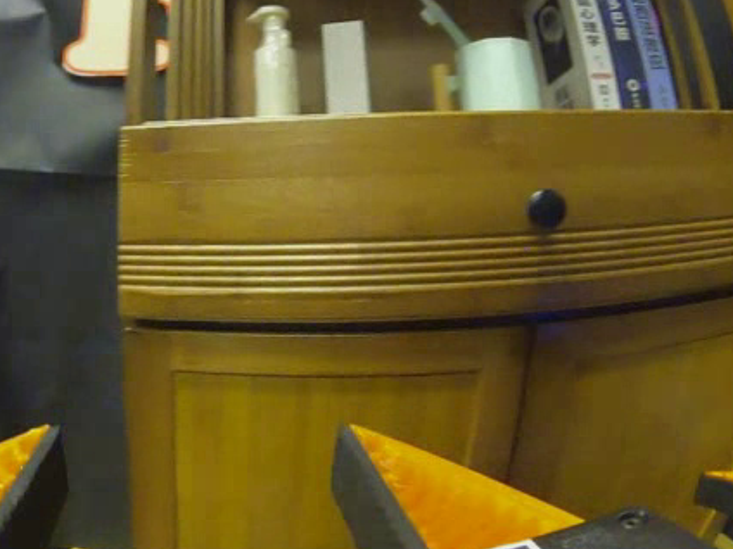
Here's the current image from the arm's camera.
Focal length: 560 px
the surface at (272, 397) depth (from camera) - 34.3 cm
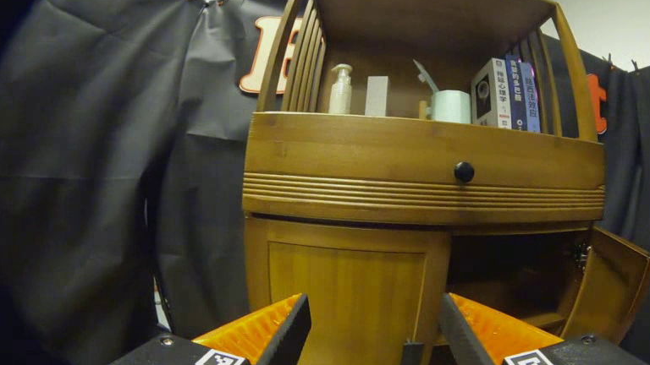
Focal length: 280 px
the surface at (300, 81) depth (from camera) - 50.4 cm
